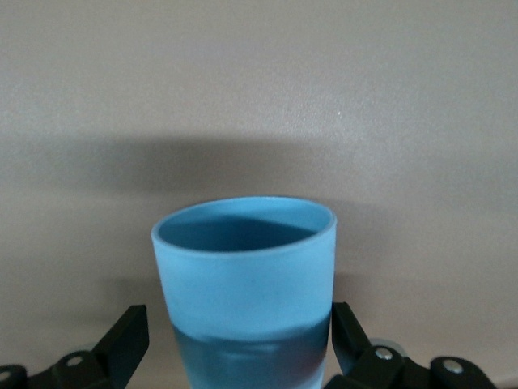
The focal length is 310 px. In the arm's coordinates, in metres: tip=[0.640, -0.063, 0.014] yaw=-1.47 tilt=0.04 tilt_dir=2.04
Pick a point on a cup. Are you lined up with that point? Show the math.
Cup: pixel (245, 262)
Where the gripper would land: (240, 309)
Gap right in the picture: about 0.007 m
Gap up in the picture: about 0.043 m
Picture right, in the arm's axes = (cos(yaw), sin(yaw)) = (cos(-1.47), sin(-1.47)) = (0.101, -0.995)
Picture up, in the arm's axes = (-sin(yaw), cos(yaw)) = (0.995, 0.101)
Move = gap right * picture right + gap up * picture up = 0.007 * (0.101, -0.995) + 0.043 * (0.995, 0.101) = (0.043, -0.003) m
Target = tip + move = (0.640, -0.063) + (0.043, -0.003) = (0.683, -0.066) m
Distance to move = sqrt(0.043^2 + (-0.003)^2) = 0.043 m
Lined up (within 0.02 m)? 0.043 >= 0.02, so no
